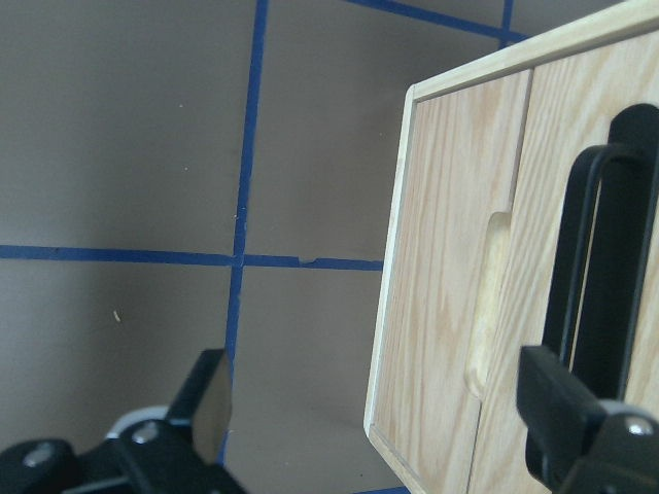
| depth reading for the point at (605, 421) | 11 centimetres |
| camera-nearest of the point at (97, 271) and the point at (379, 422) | the point at (97, 271) |
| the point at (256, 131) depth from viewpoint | 40 centimetres |
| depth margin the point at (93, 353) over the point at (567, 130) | 12 centimetres |
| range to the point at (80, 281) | 37 centimetres |
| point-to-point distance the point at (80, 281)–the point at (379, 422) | 28 centimetres |
